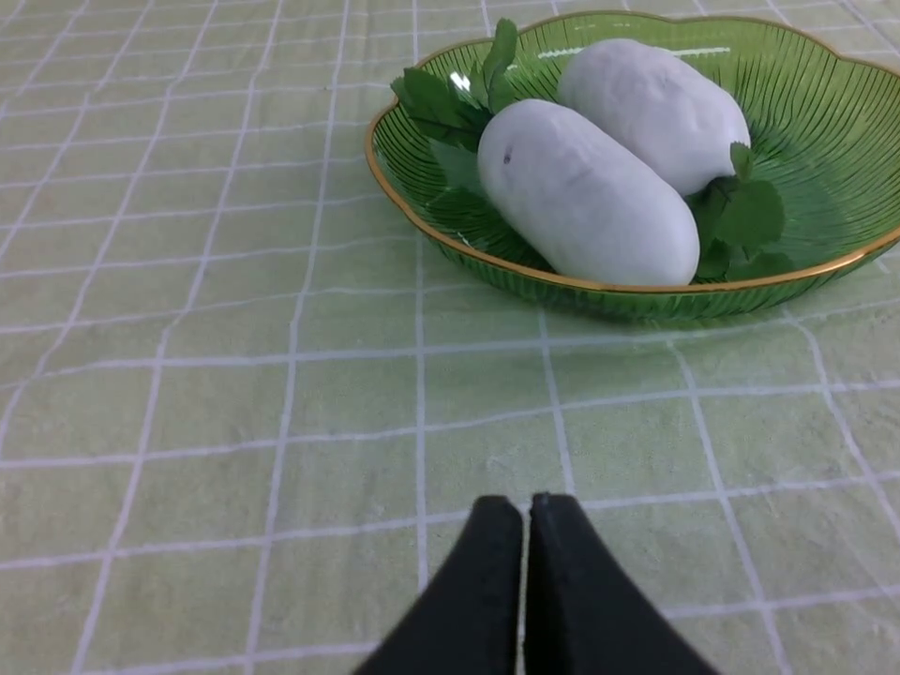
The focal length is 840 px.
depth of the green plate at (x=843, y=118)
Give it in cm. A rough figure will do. ~41cm.
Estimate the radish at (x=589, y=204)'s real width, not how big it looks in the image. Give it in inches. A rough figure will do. ~2in.
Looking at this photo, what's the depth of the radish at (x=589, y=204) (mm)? ~315mm.
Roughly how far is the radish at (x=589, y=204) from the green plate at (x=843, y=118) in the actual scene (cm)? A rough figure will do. ~17cm.
